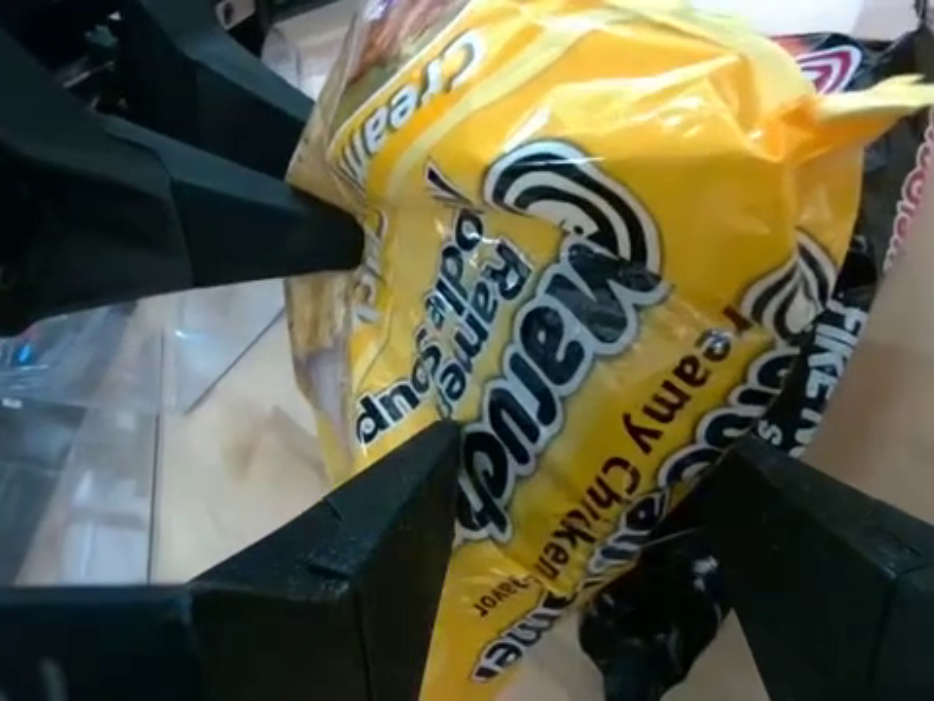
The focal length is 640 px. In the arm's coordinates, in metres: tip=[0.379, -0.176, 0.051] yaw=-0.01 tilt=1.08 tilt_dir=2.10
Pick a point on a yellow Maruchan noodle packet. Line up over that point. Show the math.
Yellow Maruchan noodle packet: pixel (584, 154)
Where the gripper would land: (592, 460)
Gap right in the image ≈ 0.030 m
Gap up in the image ≈ 0.022 m
Image right, in the arm's axes = (cos(yaw), sin(yaw)) = (cos(-0.01), sin(-0.01)) = (1.000, -0.010)
Image up, in the arm's axes = (-sin(yaw), cos(yaw)) = (0.010, 1.000)
Move = gap right × image right + gap up × image up = 0.030 × (1.000, -0.010) + 0.022 × (0.010, 1.000) = (0.030, 0.022) m
Goal = tip + move = (0.379, -0.176) + (0.030, 0.022) = (0.409, -0.154) m
Distance to move = √(0.030² + 0.022²) = 0.037 m
Already lined up (within 0.02 m)? 0.037 ≥ 0.02, so no
